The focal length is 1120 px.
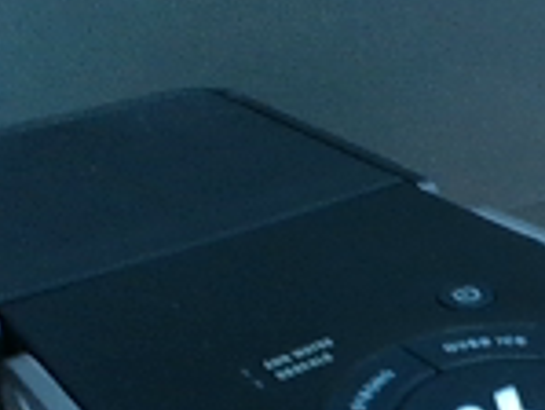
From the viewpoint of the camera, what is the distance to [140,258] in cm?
26.5

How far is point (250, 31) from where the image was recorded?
1.585ft

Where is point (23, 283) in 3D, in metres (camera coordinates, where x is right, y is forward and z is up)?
(-0.055, 0.259, -0.018)

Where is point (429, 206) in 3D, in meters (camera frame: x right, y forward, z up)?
(0.039, 0.275, 0.000)

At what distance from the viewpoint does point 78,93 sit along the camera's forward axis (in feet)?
1.52

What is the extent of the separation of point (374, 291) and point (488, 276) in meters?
0.03

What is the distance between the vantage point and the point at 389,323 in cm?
22.0

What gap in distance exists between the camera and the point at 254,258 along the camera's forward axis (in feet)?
0.85

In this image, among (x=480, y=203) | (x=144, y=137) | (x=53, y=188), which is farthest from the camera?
(x=480, y=203)

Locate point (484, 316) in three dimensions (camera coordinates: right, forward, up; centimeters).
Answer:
(4.2, 21.8, -2.2)

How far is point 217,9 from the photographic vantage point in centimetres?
47.5

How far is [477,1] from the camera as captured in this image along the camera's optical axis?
52.3 cm

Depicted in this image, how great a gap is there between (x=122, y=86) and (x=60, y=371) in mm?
263

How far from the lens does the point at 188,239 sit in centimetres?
27.2

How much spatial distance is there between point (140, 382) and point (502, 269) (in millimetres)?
81

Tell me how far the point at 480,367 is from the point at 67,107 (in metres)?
0.30

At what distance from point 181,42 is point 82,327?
25.5 cm

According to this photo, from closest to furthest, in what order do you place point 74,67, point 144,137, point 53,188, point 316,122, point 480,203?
point 53,188
point 144,137
point 74,67
point 316,122
point 480,203

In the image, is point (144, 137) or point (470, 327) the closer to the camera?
point (470, 327)

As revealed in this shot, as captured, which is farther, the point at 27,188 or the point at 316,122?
the point at 316,122

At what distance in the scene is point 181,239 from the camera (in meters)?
0.27

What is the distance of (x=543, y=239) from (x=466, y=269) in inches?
0.88
